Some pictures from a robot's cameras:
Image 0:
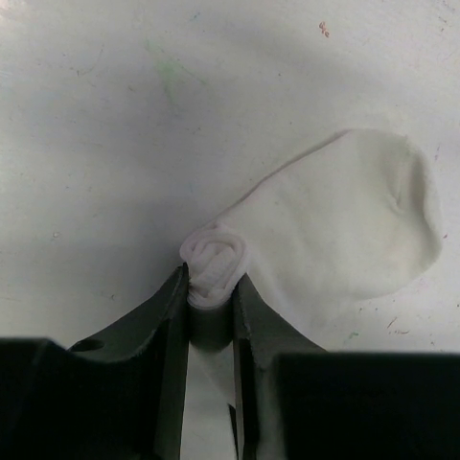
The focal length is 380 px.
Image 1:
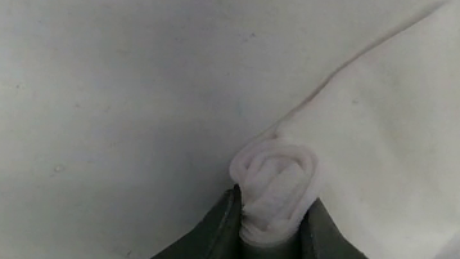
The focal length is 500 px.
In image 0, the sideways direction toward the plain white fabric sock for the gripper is right.
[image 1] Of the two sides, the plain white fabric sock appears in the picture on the right.
